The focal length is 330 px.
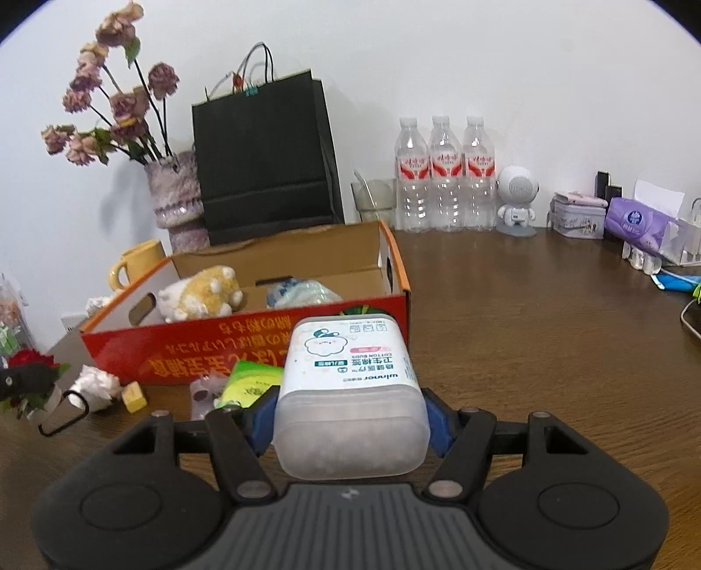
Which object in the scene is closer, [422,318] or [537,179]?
[422,318]

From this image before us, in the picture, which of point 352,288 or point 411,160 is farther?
point 411,160

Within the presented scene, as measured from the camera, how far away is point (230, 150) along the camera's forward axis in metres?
0.519

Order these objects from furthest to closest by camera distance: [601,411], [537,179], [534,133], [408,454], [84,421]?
[537,179] > [534,133] > [84,421] > [601,411] > [408,454]

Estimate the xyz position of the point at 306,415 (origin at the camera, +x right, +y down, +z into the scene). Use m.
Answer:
(-0.015, 0.033, 0.103)

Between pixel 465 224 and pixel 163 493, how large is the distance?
661 mm

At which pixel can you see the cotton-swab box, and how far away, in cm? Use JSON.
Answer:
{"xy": [351, 395], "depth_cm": 10.6}

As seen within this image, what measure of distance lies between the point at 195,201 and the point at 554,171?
2.494 ft

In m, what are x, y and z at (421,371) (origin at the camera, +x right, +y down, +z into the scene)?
(0.059, 0.047, 0.271)

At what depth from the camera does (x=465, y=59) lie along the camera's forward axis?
0.465 metres

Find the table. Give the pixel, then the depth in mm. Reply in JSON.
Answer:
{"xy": [526, 329], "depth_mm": 299}

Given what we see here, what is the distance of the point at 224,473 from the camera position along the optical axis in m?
0.060

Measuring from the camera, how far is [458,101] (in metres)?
0.516

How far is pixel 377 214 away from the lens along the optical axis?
60.1 cm

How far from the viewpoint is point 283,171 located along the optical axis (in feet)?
1.726

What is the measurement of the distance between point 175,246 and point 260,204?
0.788ft

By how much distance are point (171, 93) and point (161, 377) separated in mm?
518

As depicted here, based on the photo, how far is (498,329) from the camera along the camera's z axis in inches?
12.12

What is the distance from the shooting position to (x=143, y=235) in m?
0.752
